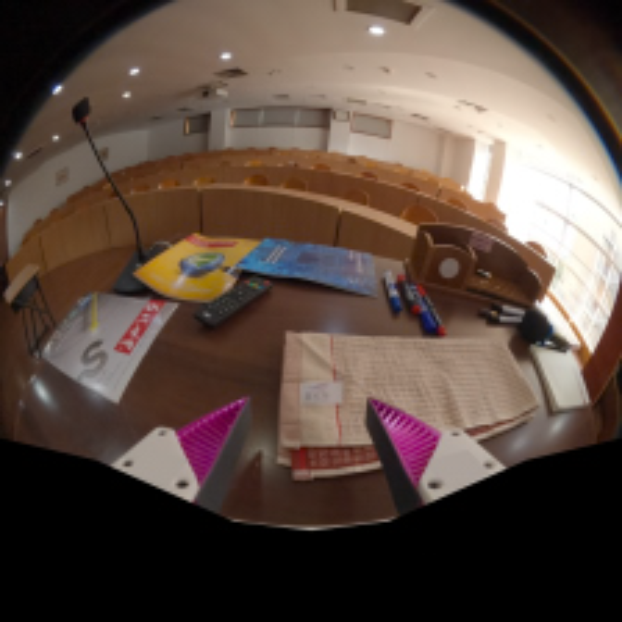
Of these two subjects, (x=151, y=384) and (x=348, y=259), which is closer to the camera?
(x=151, y=384)

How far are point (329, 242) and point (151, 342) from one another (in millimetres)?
1752

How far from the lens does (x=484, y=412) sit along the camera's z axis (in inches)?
9.18

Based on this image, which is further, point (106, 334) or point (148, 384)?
point (106, 334)

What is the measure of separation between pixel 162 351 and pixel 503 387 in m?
0.50

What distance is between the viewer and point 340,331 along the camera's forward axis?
362 mm

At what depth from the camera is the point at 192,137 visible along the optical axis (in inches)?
203.99

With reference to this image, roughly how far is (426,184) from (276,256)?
12.161 ft

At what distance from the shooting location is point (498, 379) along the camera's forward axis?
278 millimetres

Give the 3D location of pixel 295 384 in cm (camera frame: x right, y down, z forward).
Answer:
(-1.7, 8.3, 26.4)

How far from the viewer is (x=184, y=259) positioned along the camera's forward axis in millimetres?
483

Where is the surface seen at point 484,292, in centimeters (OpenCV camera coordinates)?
(42.4, -4.2, 48.3)

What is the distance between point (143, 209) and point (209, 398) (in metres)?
3.31

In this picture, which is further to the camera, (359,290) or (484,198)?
(484,198)

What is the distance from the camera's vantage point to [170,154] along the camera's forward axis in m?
5.35

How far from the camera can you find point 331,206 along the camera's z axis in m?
1.75

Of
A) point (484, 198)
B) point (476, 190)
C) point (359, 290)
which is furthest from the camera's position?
point (476, 190)

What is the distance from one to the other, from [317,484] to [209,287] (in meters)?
0.37

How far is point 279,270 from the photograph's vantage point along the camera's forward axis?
1.546 ft

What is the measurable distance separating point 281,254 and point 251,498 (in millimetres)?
485

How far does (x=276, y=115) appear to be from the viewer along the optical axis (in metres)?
5.06

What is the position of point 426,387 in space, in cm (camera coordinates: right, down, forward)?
(14.4, 9.7, 27.0)

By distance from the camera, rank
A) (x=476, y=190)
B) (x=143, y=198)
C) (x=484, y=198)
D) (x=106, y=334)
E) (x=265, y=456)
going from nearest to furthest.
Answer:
(x=265, y=456), (x=106, y=334), (x=143, y=198), (x=484, y=198), (x=476, y=190)
